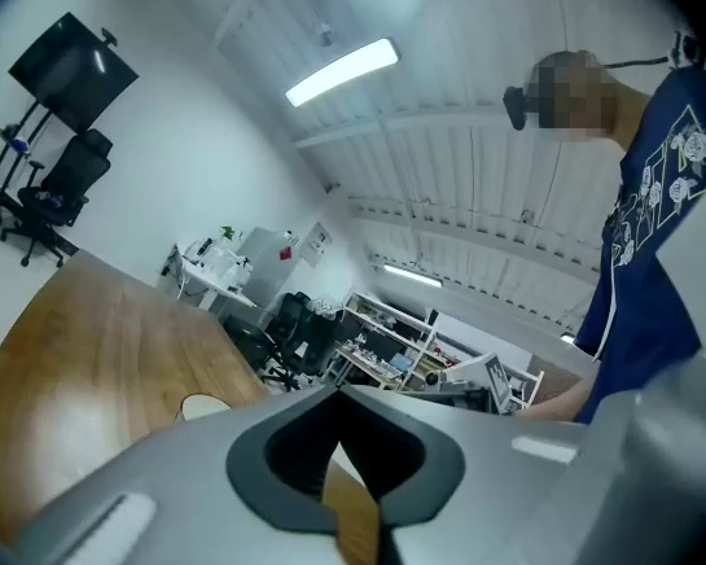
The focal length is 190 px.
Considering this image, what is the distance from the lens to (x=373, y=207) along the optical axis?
327.7 centimetres

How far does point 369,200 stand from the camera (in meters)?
3.15

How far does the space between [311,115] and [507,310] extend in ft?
13.96

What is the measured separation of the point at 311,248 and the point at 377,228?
1.26 m

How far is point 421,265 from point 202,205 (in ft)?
11.86

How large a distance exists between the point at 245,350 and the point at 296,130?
9.596 feet

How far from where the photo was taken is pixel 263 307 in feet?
7.22

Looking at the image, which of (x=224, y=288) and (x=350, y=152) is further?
(x=350, y=152)

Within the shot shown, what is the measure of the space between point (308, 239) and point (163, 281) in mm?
2061

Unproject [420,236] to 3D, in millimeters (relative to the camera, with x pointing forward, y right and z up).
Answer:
(3087, 1086, 742)

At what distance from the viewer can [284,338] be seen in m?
2.26

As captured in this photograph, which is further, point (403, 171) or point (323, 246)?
point (323, 246)

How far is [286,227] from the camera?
274.1 cm

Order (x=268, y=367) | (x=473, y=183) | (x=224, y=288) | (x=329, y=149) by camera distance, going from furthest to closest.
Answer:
(x=329, y=149), (x=268, y=367), (x=473, y=183), (x=224, y=288)

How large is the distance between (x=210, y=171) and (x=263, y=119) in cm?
101.5

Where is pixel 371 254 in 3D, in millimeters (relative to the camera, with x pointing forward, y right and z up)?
(4260, 397, 607)

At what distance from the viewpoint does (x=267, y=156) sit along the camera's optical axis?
2221 mm

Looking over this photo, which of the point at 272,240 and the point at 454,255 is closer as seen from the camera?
the point at 272,240

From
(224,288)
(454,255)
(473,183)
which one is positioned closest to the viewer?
(224,288)

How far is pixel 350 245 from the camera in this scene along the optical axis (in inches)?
146.92

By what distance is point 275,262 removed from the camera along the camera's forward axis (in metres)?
2.16

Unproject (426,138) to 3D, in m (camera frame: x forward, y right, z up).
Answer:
(1.754, 0.787, 1.497)

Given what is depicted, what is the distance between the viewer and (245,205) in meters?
2.19
